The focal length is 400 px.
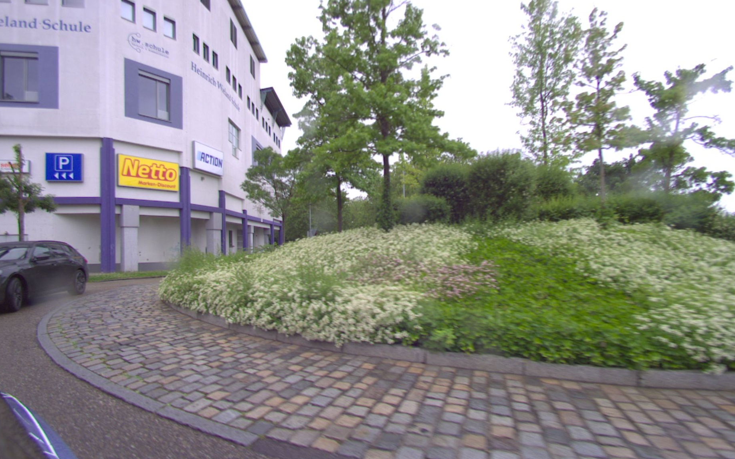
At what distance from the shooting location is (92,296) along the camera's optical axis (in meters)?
7.88

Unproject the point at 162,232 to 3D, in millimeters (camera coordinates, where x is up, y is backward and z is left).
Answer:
(-215, -27930, 14562)

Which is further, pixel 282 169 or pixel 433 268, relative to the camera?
pixel 282 169

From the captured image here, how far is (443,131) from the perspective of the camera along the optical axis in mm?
8921

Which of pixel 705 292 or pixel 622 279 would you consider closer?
pixel 705 292

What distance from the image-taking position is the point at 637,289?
16.8 feet

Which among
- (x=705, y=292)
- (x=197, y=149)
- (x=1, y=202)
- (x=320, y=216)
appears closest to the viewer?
(x=705, y=292)

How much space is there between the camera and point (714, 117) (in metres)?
11.2

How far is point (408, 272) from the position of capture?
19.8 ft

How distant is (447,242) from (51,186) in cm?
2511

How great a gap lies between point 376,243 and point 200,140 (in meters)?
25.0

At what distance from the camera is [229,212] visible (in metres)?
34.7

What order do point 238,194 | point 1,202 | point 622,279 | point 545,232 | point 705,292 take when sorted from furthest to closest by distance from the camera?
point 238,194 > point 1,202 > point 545,232 > point 622,279 > point 705,292

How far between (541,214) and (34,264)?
1217cm

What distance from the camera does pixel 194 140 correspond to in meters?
28.1

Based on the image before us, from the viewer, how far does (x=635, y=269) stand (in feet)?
18.8

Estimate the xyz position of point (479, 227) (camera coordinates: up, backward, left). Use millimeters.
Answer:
(34, -8640, -2385)

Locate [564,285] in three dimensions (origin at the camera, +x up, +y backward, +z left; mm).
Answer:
(-731, -5403, -2615)

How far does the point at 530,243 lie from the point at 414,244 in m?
2.10

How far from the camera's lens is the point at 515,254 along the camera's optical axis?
21.8ft

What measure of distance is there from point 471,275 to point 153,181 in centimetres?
2540

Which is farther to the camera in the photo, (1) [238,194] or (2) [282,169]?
(1) [238,194]

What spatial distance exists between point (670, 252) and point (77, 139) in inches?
1099
